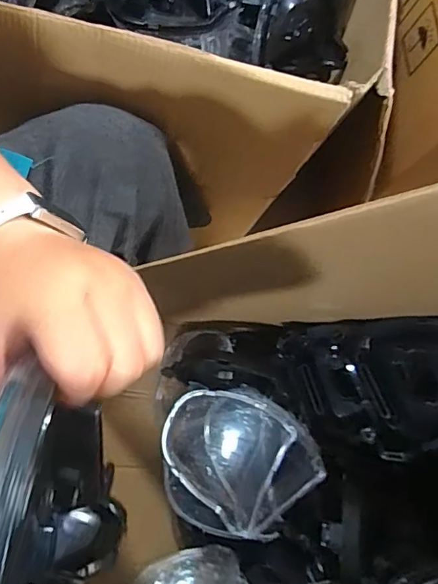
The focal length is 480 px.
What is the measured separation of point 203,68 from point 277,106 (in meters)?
0.079

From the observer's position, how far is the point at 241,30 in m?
0.570

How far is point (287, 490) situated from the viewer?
2.039 feet

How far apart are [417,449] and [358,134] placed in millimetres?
440

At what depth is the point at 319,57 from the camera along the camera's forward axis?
58.5cm

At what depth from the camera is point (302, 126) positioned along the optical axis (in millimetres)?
467

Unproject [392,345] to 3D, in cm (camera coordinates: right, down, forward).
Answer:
(18.4, 4.8, 59.4)

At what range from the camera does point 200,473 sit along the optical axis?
2.082 feet

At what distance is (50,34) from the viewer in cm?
40.4

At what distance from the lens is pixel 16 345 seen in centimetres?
22.1

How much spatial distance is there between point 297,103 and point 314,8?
183mm

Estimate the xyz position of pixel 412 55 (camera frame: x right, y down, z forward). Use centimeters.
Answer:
(24.7, -31.6, 63.3)

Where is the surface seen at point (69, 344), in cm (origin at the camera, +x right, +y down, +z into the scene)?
(-6.5, 2.0, 20.3)

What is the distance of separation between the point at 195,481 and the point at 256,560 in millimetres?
96

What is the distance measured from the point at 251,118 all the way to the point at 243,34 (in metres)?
0.183

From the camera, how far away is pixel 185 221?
1.877ft

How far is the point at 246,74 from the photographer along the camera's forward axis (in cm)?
42.5
